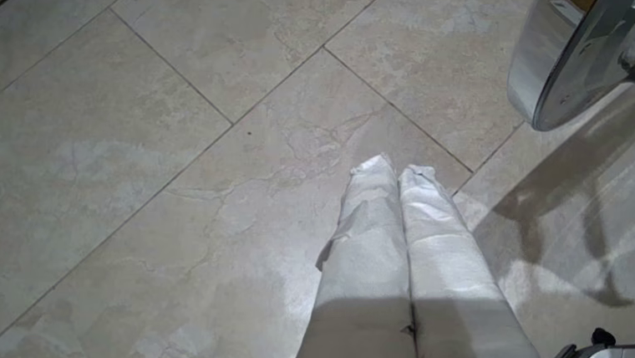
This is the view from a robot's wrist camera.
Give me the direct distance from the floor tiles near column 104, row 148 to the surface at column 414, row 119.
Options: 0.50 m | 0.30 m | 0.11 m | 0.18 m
0.50 m
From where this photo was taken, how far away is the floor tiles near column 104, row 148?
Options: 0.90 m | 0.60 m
0.90 m
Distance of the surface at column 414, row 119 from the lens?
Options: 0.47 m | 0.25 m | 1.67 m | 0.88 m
0.88 m
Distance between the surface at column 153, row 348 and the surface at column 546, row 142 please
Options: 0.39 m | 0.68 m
0.68 m
